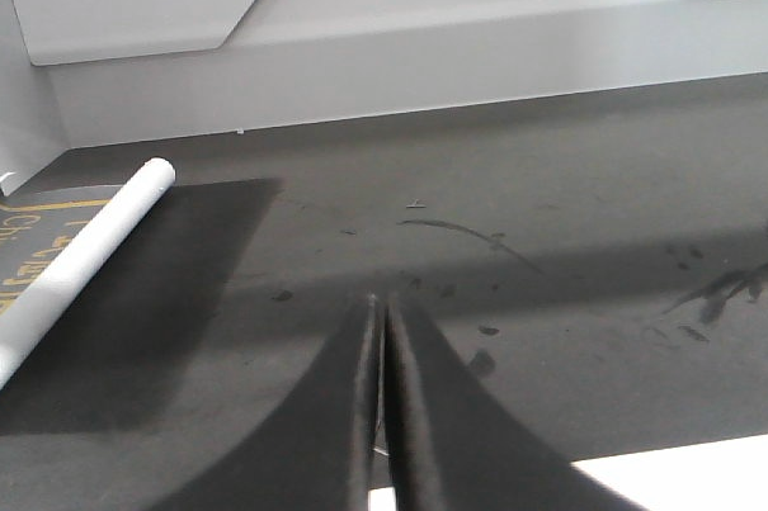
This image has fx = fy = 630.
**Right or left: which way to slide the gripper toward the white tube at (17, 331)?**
Left, that's it.

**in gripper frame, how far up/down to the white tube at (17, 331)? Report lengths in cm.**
The gripper should go 17.7 cm down.

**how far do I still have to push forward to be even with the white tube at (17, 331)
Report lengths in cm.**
25.6 cm from the fingertips.

